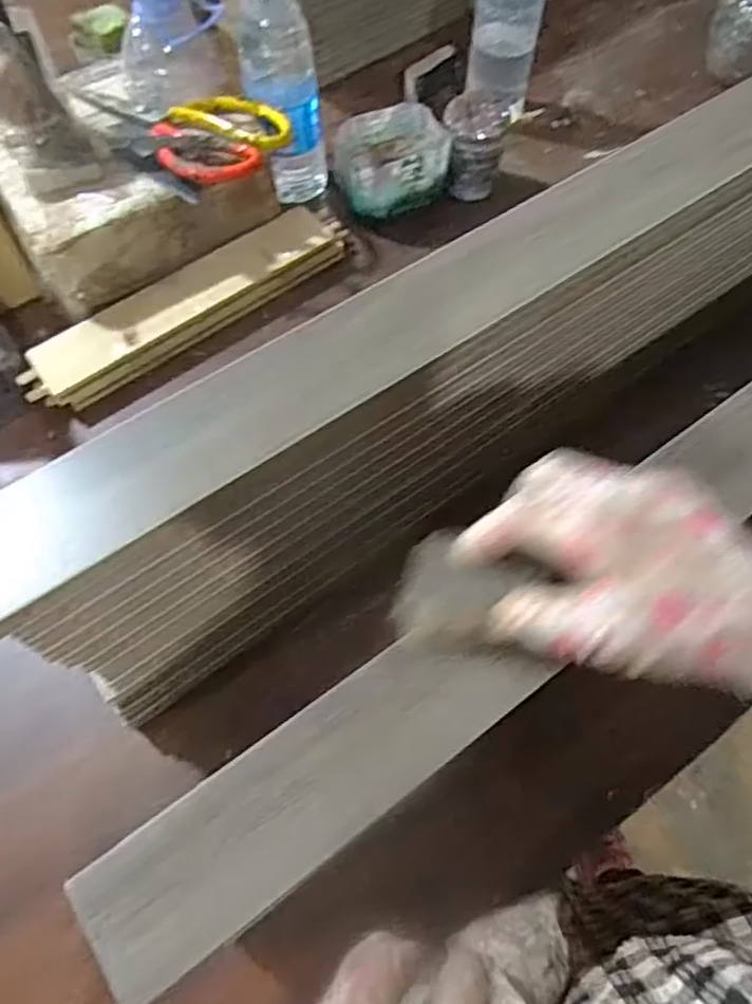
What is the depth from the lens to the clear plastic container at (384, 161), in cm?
67.9
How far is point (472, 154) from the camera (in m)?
0.654
